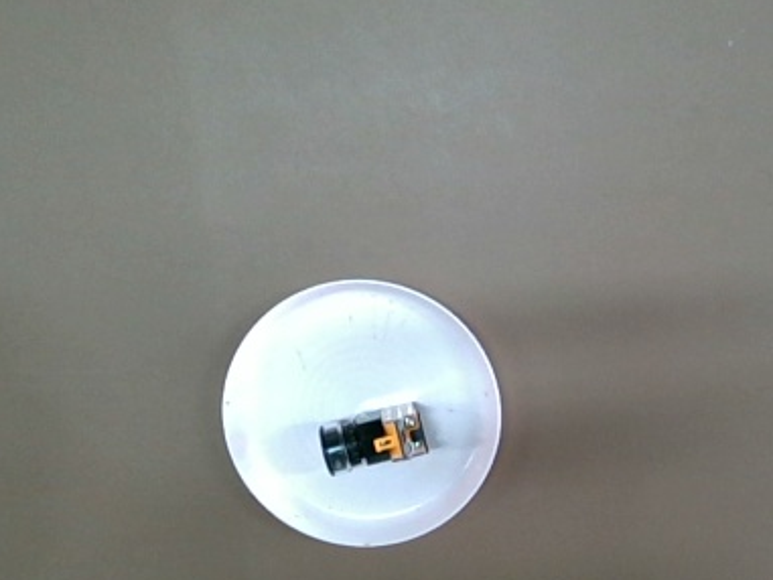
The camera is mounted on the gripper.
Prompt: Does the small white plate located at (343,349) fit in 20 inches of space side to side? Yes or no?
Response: yes

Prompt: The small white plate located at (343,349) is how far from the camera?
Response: The depth is 531 millimeters.

